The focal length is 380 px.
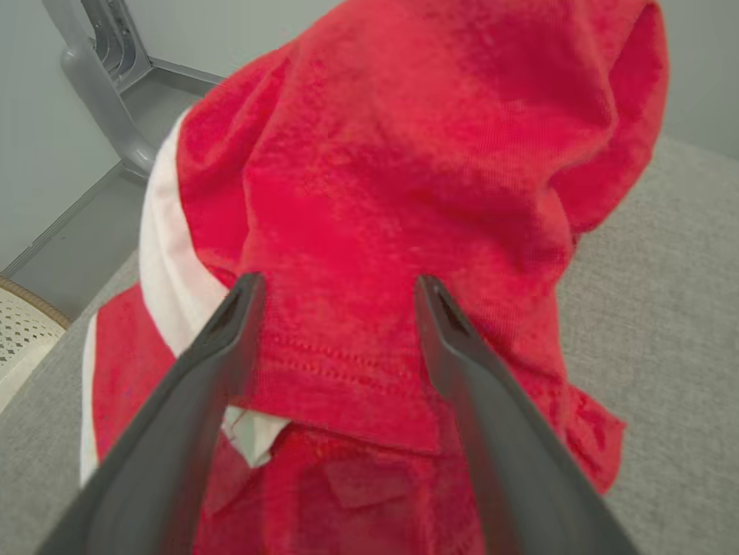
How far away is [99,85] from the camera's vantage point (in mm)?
443

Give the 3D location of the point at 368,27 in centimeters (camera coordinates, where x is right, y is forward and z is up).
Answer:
(0.0, 10.4, 7.1)

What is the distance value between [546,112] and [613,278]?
0.292ft

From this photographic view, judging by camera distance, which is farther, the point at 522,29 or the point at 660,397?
the point at 660,397

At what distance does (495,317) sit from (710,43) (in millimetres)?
478

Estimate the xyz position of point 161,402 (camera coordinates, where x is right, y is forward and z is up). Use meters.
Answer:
(-0.037, 0.063, -0.022)

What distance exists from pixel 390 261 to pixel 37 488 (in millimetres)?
145

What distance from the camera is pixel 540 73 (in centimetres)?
9.8

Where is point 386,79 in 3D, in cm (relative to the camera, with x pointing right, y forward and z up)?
(0.5, 10.2, 5.5)

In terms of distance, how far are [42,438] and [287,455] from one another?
9.8cm

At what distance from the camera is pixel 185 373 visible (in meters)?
0.069

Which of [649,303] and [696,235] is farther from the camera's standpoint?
[696,235]

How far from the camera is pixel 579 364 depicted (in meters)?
0.140

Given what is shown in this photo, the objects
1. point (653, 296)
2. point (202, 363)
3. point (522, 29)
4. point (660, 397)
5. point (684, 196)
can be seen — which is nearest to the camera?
point (202, 363)

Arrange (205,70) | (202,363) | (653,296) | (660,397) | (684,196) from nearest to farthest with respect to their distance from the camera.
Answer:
(202,363) < (660,397) < (653,296) < (684,196) < (205,70)

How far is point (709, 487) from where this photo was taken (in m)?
0.121

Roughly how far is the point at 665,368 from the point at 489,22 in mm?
129

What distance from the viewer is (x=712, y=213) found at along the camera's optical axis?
18.4 centimetres

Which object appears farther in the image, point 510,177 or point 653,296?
point 653,296

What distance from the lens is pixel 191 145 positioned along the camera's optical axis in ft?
0.404

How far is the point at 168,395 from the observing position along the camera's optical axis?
65mm

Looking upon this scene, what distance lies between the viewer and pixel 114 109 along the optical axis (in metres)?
0.465
